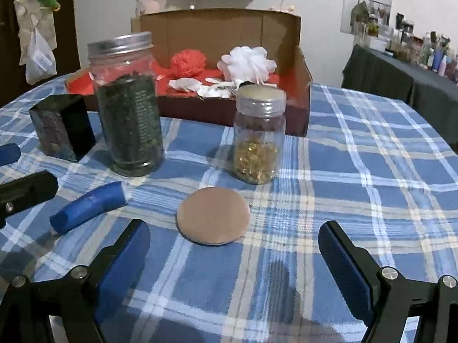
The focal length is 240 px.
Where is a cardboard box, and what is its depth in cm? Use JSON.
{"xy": [219, 24], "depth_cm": 44.6}
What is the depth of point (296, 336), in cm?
10.3
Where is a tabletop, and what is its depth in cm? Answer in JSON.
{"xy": [370, 159], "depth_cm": 24.5}
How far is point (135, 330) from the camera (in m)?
0.10
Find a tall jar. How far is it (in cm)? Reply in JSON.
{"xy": [129, 105], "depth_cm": 17.7}
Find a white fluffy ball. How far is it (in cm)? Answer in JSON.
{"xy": [249, 64], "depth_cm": 39.8}
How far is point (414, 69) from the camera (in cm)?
73.0
